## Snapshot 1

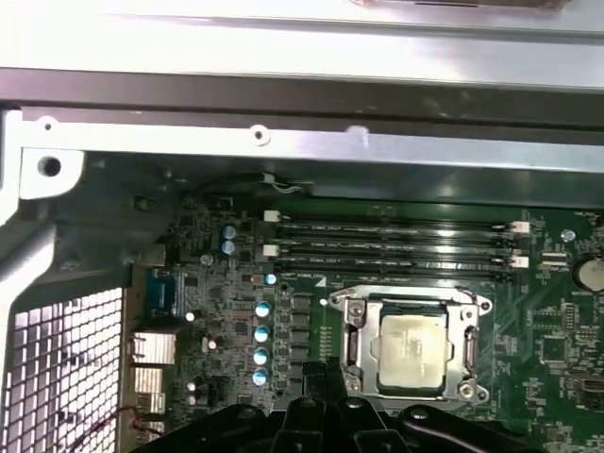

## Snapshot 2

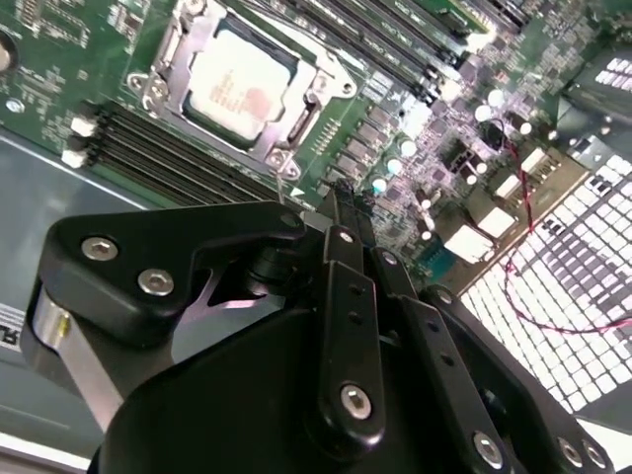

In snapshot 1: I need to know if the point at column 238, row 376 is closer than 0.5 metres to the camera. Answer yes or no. yes
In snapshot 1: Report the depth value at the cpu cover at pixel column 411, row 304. approximately 0.229 metres
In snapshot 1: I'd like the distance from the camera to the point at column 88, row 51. approximately 0.261 metres
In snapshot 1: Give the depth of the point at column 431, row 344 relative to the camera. approximately 0.225 metres
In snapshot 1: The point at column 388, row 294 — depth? approximately 0.232 metres
